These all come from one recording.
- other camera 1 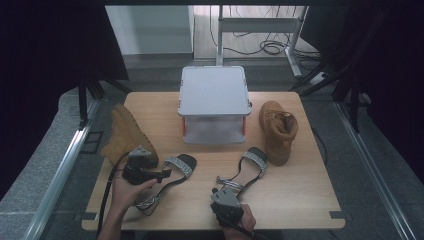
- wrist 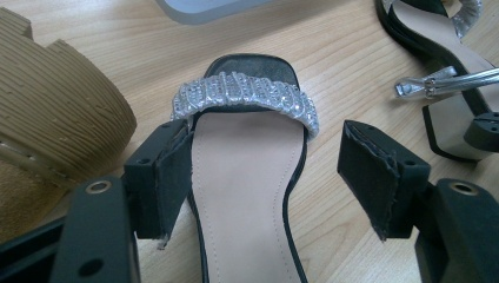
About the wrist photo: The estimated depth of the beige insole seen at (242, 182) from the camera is fifteen centimetres.
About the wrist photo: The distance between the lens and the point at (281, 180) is sixteen centimetres.
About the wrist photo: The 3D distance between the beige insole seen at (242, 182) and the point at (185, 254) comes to five centimetres.
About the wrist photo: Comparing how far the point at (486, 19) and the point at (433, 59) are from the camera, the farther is the point at (486, 19).
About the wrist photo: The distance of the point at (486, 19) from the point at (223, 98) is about forty-two centimetres.
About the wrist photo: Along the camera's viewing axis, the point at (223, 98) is fourteen centimetres out.
